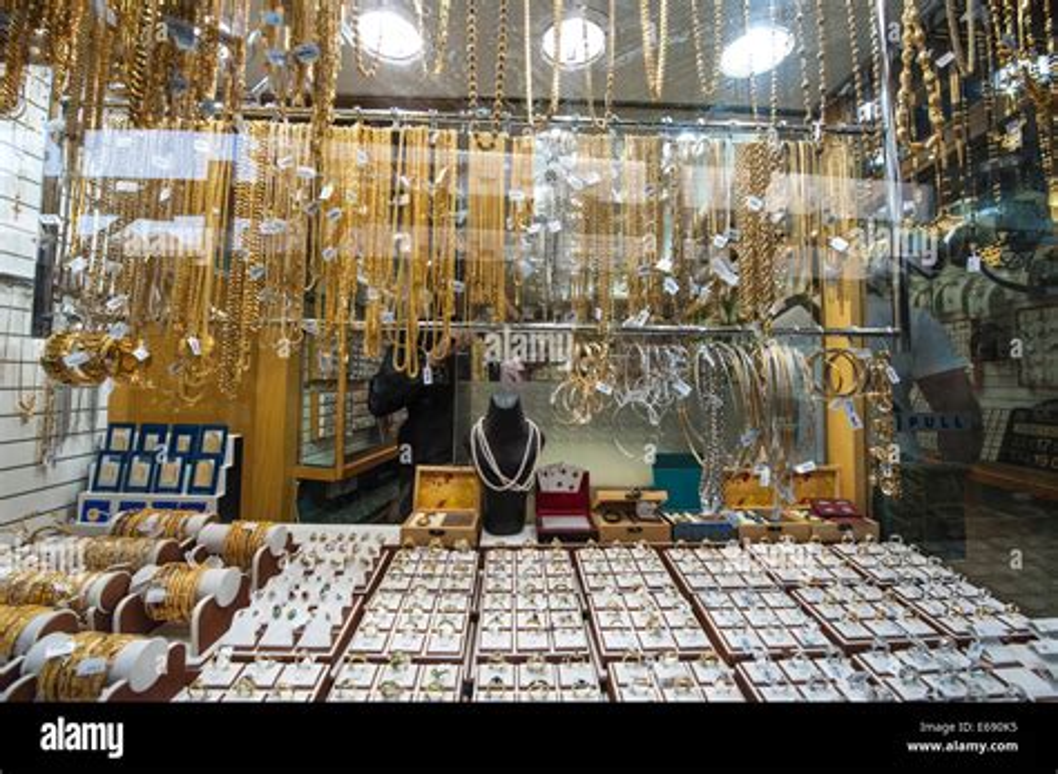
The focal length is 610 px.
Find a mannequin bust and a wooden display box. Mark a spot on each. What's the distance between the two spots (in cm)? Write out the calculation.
Mannequin bust: at (505, 462), depth ≈ 126.2 cm
Wooden display box: at (764, 498), depth ≈ 125.1 cm
Offset in the image plane ≈ 53.8 cm
Depth offset = 126.2 - 125.1 = 1.1 cm
Straight-line distance = √(offset in the image plane² + depth offset²) = √(53.8² + 1.1²) = 53.8 cm
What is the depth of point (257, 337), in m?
1.118
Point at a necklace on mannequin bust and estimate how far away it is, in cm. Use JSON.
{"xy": [494, 467], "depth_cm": 125.4}
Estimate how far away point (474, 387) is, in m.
1.254
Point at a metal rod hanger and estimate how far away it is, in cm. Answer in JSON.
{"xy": [552, 121], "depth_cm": 112.7}
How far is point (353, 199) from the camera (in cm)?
110.0
